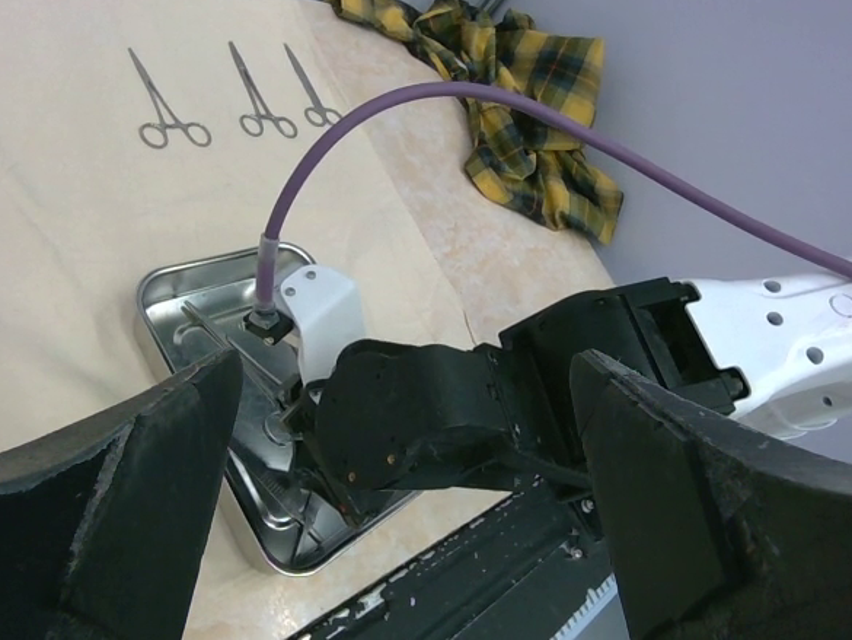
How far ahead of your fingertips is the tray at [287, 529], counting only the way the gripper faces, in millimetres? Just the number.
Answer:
51
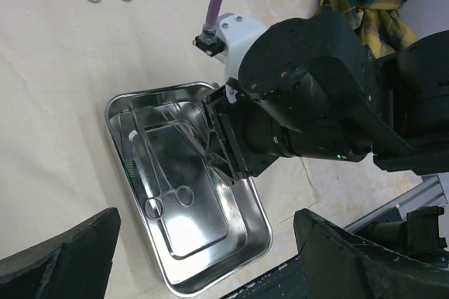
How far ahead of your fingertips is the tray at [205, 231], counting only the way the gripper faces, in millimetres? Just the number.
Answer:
122
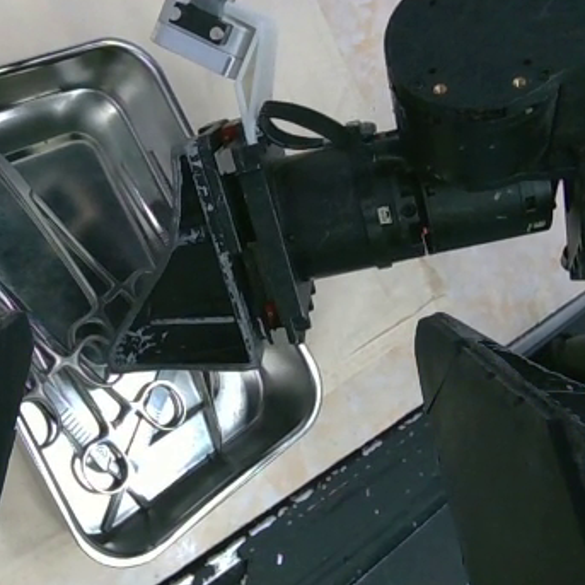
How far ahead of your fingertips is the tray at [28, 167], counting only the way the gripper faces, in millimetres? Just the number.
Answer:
184
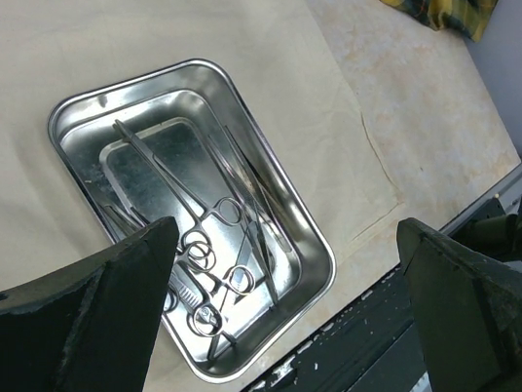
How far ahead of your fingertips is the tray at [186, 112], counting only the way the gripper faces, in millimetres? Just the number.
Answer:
202
